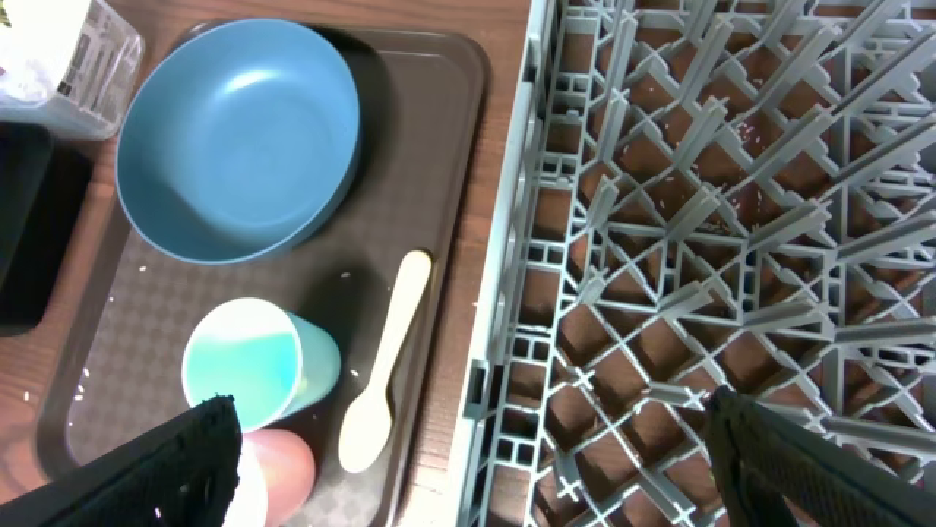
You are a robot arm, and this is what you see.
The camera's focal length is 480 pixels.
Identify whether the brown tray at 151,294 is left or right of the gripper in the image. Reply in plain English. Horizontally, the brown tray at 151,294 is offset from the gripper to the left.
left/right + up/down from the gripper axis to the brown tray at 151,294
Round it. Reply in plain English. In the tool frame, pointing the fingers straight at the brown tray at 151,294 calls for a shift of 26cm left and 12cm down.
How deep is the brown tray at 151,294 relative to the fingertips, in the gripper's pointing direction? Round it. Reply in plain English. Only counting the approach direction, the brown tray at 151,294 is forward of the fingertip plane by 27cm.
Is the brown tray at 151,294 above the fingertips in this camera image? Yes.
